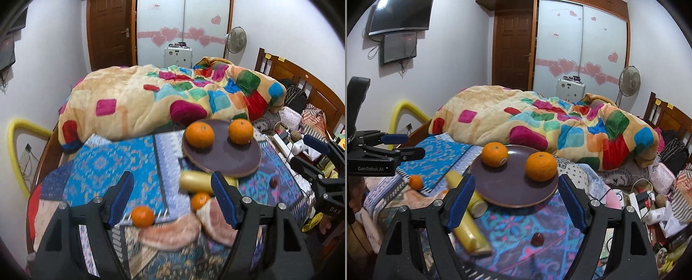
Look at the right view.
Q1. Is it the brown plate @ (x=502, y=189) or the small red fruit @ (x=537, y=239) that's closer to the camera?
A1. small red fruit

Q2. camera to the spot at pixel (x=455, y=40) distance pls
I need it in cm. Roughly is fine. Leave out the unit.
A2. 133

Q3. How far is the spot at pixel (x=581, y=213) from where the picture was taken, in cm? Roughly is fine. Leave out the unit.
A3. 7

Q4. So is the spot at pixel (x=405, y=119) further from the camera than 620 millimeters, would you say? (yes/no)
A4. Yes

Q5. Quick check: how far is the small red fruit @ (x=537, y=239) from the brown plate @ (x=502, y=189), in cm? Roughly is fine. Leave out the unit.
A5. 12

